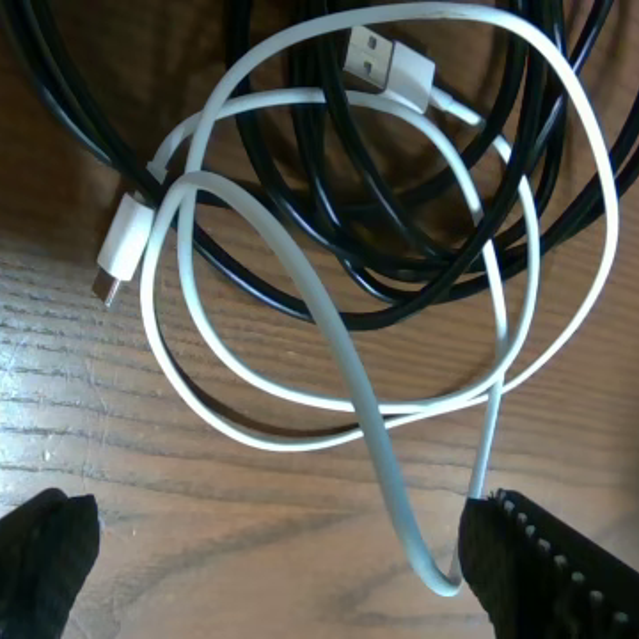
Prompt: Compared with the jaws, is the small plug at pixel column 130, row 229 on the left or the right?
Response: Left.

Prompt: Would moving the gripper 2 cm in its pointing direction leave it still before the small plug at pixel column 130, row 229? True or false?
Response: True.

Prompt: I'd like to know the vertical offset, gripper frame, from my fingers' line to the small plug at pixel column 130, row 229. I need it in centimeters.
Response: Up: 3.7 cm.

